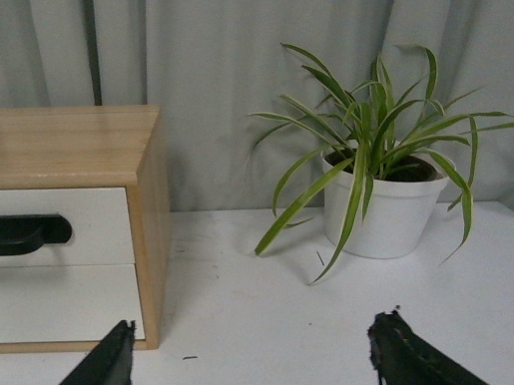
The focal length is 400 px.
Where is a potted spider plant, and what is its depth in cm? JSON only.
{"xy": [405, 172], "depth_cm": 57.0}
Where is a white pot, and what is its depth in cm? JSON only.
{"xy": [400, 206], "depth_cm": 51.5}
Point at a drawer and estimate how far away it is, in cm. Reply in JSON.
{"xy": [35, 303], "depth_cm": 39.6}
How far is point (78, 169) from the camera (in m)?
0.338
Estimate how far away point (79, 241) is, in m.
0.360
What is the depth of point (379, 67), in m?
0.569
